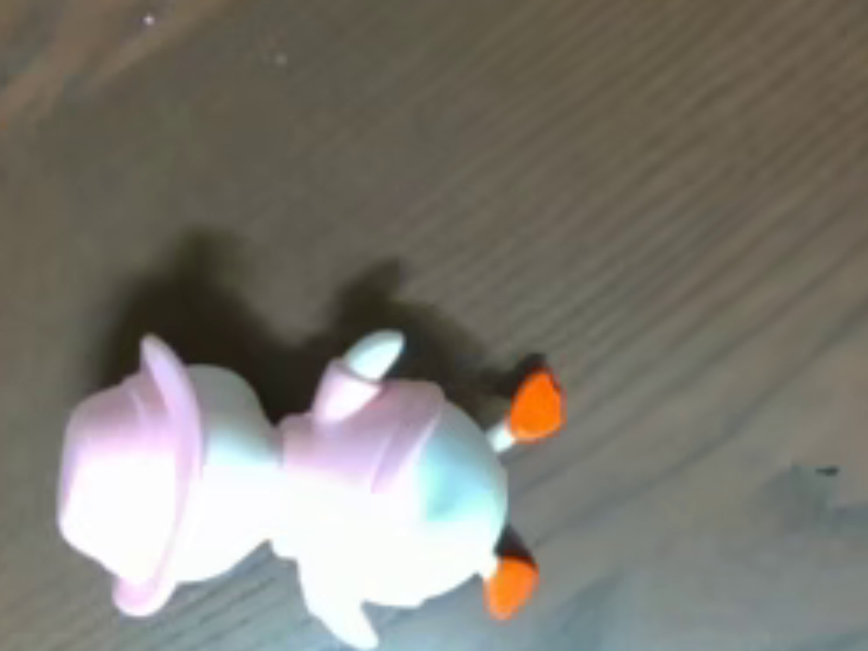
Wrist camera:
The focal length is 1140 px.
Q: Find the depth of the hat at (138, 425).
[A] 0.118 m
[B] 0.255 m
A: [B] 0.255 m
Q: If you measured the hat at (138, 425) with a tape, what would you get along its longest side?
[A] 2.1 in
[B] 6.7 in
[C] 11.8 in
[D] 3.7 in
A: [A] 2.1 in
